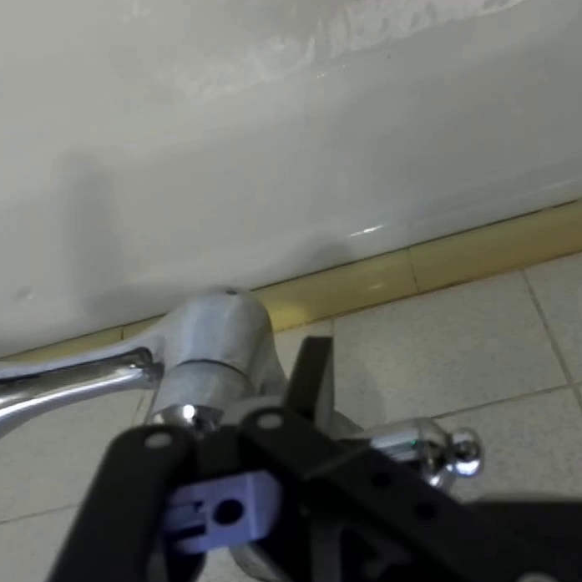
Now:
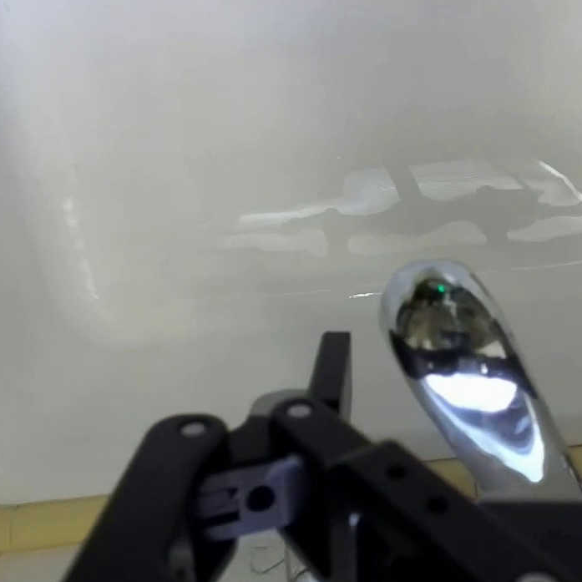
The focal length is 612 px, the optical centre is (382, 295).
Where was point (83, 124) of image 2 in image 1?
out of view
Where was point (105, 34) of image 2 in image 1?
out of view
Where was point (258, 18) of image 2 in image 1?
out of view
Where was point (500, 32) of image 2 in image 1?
out of view
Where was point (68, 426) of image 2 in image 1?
out of view
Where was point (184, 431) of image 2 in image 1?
on the gripper
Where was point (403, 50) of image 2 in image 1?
out of view
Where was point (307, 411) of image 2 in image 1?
on the gripper
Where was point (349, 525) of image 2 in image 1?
on the gripper
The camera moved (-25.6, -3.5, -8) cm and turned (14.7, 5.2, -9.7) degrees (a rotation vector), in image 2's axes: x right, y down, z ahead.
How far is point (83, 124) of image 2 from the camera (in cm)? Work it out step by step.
Match in image 1: out of view, so can't triangulate
Depth ≈ 46.7 cm
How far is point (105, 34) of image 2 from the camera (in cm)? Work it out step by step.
Match in image 1: out of view, so can't triangulate
Depth ≈ 44.5 cm
